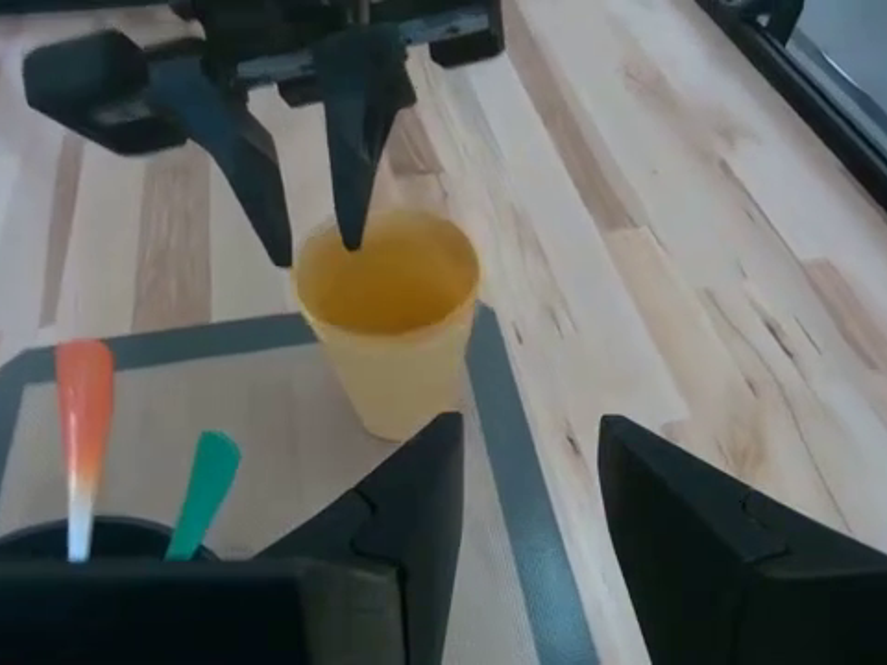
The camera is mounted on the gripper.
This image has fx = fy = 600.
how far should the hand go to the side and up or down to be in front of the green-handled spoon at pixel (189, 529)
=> Correction is 4.4 in left and 3.2 in down.
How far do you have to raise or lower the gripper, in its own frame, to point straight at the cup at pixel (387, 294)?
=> The TCP, moving up or down in gripper coordinates to center on the cup at pixel (387, 294), needs to go 1.1 in down.
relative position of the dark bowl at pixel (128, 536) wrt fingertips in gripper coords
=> Approximately 5.3 in left, 3.3 in down and 2.9 in forward.
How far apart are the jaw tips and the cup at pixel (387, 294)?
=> I estimate 7.6 in.
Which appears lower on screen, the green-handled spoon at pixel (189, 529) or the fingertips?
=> In the camera image, the green-handled spoon at pixel (189, 529) appears lower than the fingertips.
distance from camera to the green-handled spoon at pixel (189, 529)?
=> I'd estimate 8.2 in.
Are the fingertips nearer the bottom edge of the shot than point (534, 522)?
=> No.
